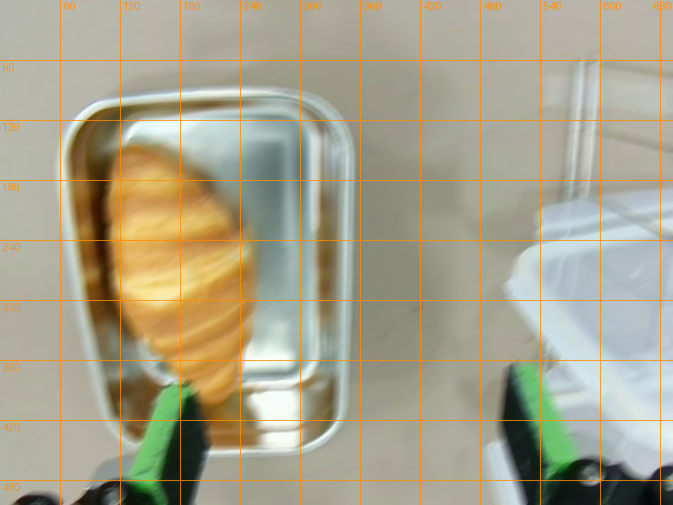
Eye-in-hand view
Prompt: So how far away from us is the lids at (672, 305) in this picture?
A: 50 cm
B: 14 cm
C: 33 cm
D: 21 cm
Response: C: 33 cm

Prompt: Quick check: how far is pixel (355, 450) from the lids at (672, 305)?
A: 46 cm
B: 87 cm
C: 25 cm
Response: C: 25 cm

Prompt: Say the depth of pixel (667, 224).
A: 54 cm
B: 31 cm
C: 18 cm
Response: B: 31 cm

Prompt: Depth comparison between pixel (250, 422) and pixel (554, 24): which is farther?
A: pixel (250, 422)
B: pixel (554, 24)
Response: A: pixel (250, 422)

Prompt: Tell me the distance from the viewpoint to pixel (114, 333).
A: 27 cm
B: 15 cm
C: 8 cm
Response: A: 27 cm

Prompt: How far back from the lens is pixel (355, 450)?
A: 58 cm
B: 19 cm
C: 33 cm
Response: C: 33 cm

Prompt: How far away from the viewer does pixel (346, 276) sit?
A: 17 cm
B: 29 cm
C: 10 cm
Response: B: 29 cm

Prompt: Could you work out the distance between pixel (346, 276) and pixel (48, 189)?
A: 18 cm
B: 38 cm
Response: A: 18 cm

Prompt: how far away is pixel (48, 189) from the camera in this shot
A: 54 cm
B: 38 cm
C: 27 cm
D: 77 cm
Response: C: 27 cm

